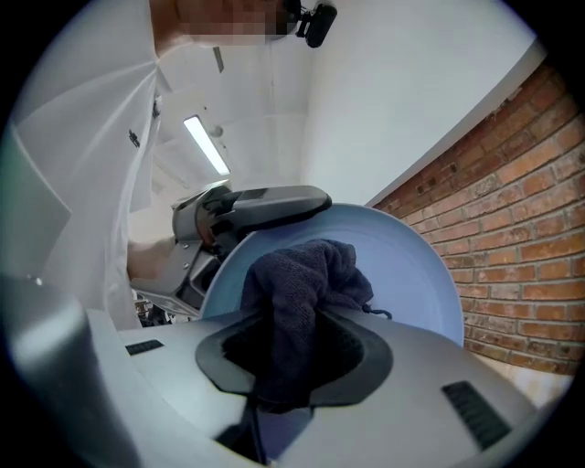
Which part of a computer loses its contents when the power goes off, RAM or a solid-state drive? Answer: RAM
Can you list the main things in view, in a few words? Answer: Dark cloth, round pale-blue surface, grippers, brick wall, ceiling light, person in white
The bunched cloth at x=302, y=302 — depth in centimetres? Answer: 8.6 cm
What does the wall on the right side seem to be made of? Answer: It seems to be made of reddish-brown bricks with pale mortar.
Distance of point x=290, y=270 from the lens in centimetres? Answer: 9.4 cm
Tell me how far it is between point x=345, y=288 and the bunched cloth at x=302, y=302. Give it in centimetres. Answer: 5.2 cm
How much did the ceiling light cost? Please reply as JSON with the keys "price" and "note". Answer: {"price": null, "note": "The photo can't show what the light cost."}
